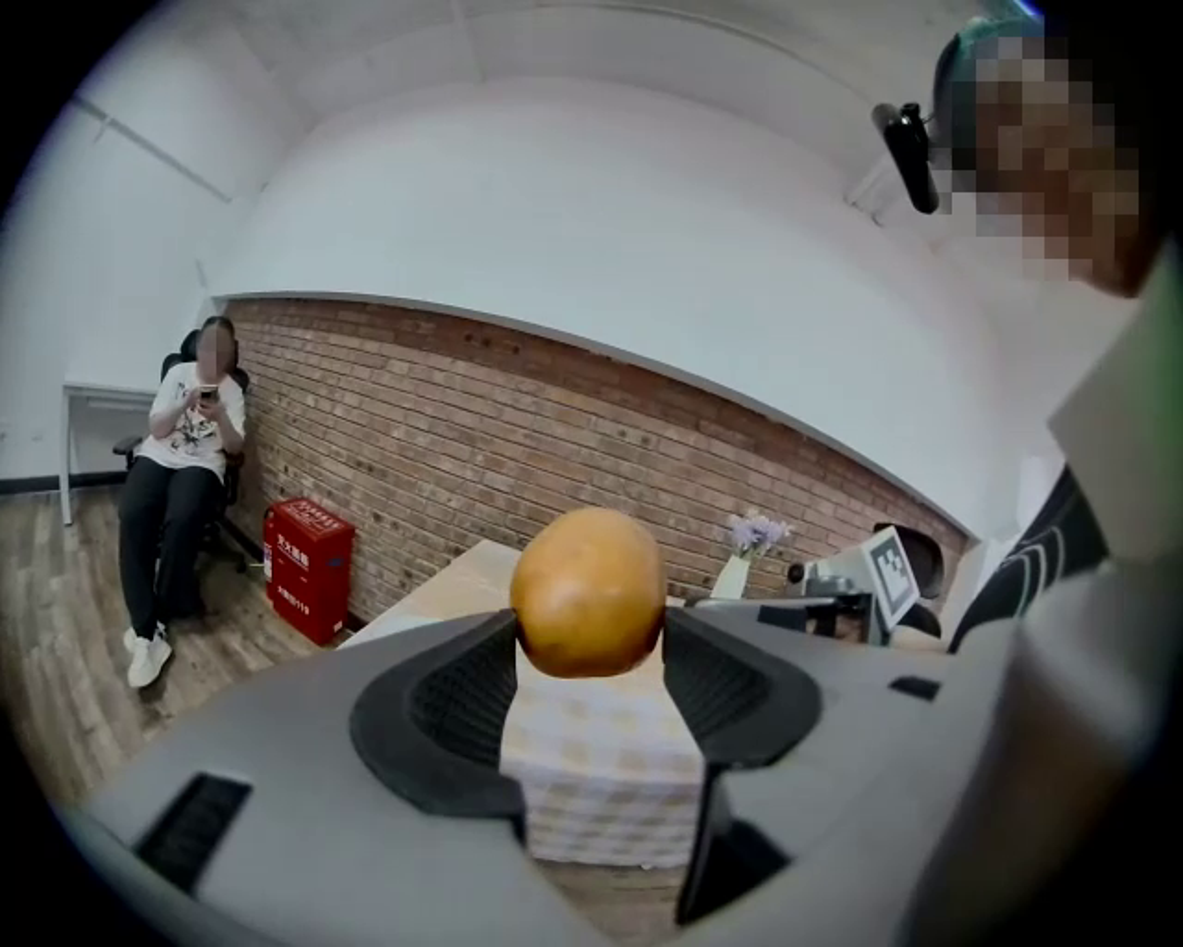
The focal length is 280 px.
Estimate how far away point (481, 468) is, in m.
0.95
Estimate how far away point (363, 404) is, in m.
0.95
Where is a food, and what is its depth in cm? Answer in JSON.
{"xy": [588, 579], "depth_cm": 9.2}
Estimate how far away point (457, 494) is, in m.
0.96
